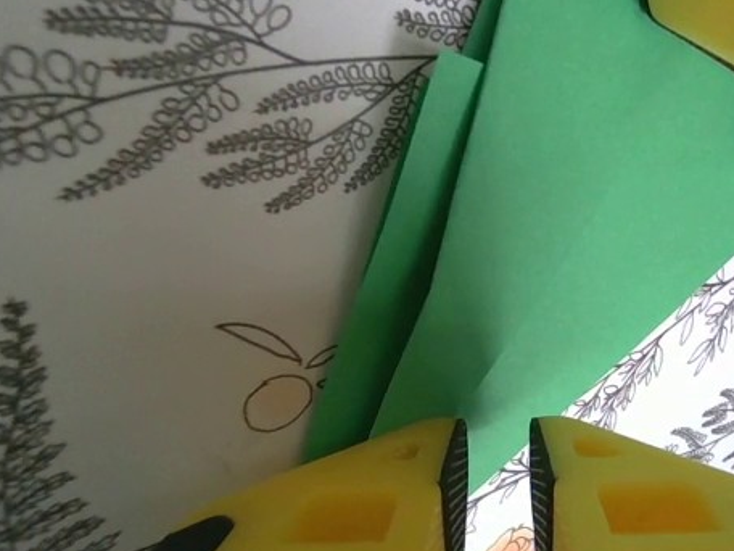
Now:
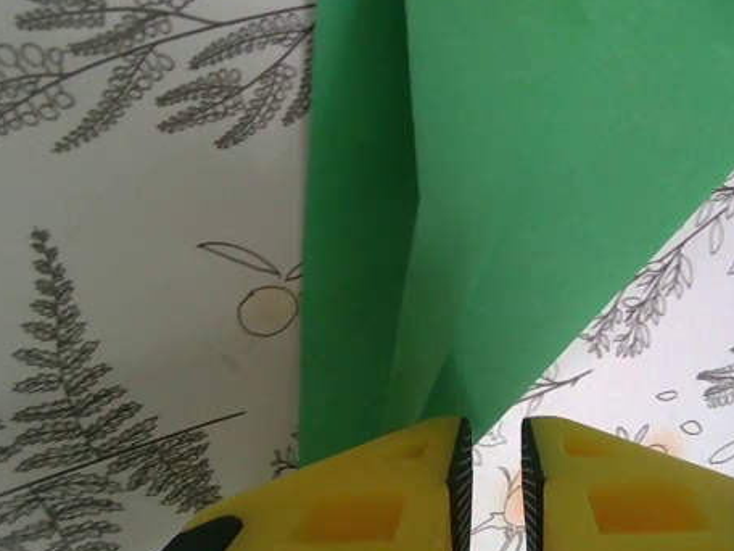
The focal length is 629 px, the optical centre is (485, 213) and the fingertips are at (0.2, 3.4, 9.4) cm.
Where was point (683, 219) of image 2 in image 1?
[668, 313]
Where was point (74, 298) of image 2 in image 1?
[44, 390]
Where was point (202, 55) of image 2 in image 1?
[274, 97]
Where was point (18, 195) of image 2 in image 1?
out of view
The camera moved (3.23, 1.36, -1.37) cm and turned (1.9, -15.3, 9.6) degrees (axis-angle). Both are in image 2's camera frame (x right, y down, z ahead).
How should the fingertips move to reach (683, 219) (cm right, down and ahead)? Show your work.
Match in image 1: (668, 313)
Lens distortion: small
Corrected for the turn = (668, 313) rotated by (-1.9, 15.3, -9.6) degrees = (891, 297)
Shift in x = 891 − 683 = 208 px
Pixels from centre = 891 − 485 = 406 px
Depth = (focal length × move right − pixels from centre × move ahead) / shift = (629 × 3.23 − 406 × (-1.37)) / 208 = (2031.67 − (-556.22)) / 208 = 2587.89 / 208 = 12.4 cm
Right of the camera = (x − centre x) × depth / focal length = (683 − 485) × 12.4 / 629 = 3.9 cm
Down from the camera = (y − centre y) × depth / focal length = (219 − 213) × 12.4 / 629 = 0.1 cm
Offset = (right, down, depth) − fingertips = (3.9, 0.1, 12.4) − (0.2, 3.4, 9.4) = (3.7, -3.3, 3.0) cm
Would closing now pinch that exact spot? no
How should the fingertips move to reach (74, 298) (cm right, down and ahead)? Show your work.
Match in image 1: (44, 390)
Lens distortion: small
Corrected for the turn = (44, 390) rotated by (-1.9, 15.3, -9.6) degrees = (287, 439)
Shift in x = 287 − 74 = 213 px
Pixels from centre = 287 − 485 = -198 px
Depth = (focal length × move right − pixels from centre × move ahead) / shift = (629 × 3.23 − (-198) × (-1.37)) / 213 = (2031.67 − 271.26) / 213 = 1760.41 / 213 = 8.3 cm
Right of the camera = (x − centre x) × depth / focal length = (74 − 485) × 8.3 / 629 = -5.4 cm
Down from the camera = (y − centre y) × depth / focal length = (298 − 213) × 8.3 / 629 = 1.1 cm
Offset = (right, down, depth) − fingertips = (-5.4, 1.1, 8.3) − (0.2, 3.4, 9.4) = (-5.6, -2.3, -1.1) cm
Would closing now pinch that exact spot? no
